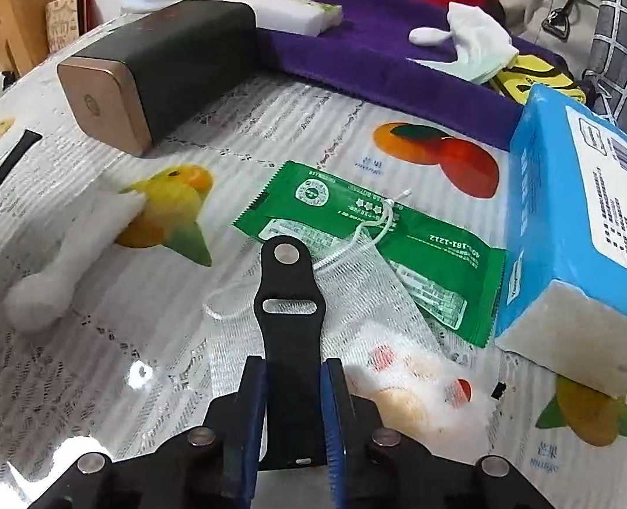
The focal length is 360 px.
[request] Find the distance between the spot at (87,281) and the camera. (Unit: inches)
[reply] 5.8 inches
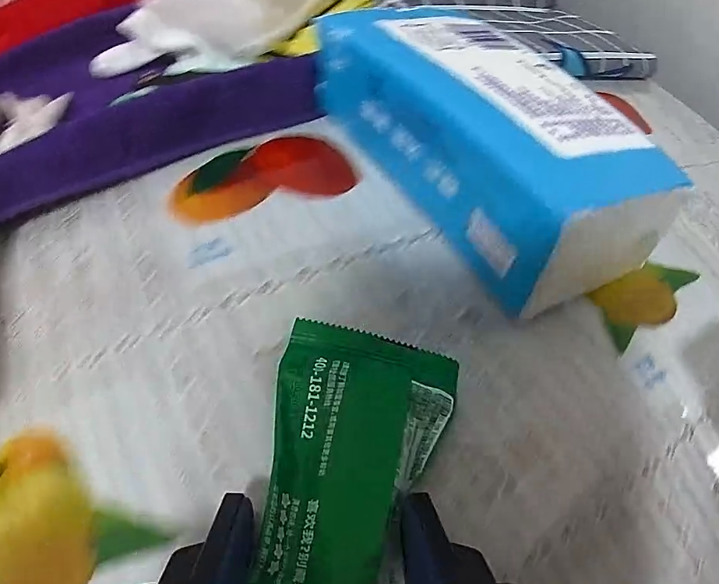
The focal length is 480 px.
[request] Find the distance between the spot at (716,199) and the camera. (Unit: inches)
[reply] 9.9 inches
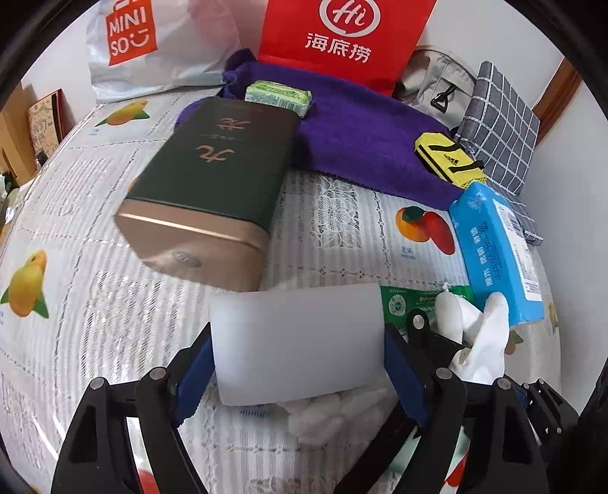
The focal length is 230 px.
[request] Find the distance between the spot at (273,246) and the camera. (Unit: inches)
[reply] 6.5 inches
